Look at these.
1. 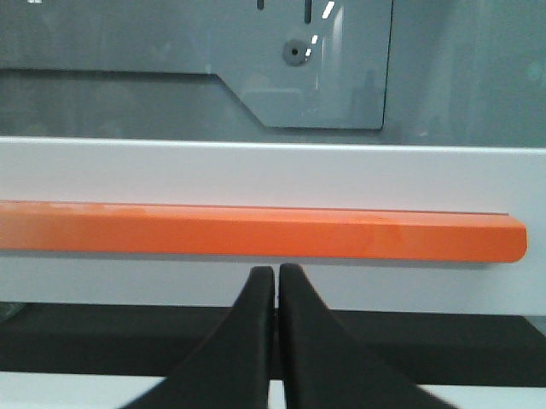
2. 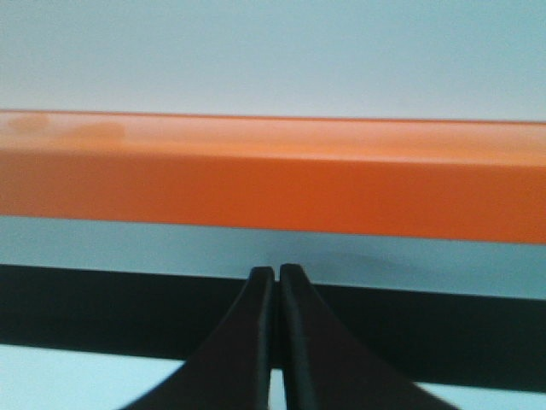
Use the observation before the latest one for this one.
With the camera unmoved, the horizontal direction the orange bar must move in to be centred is right.
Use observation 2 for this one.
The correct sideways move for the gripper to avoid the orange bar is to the left.
